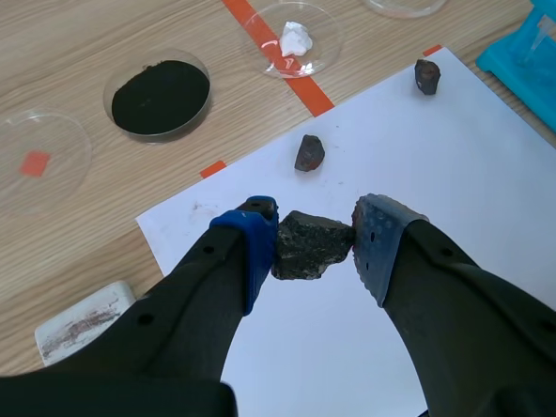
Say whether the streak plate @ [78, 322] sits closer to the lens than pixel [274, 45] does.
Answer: yes
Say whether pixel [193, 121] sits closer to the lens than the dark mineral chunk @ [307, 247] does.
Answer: no
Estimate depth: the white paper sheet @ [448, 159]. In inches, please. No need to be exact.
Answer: about 11 inches
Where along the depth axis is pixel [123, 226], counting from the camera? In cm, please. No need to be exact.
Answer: about 27 centimetres
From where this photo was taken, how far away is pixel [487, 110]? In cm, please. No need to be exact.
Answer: about 29 centimetres
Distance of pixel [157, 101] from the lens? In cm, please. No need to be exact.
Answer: about 31 centimetres
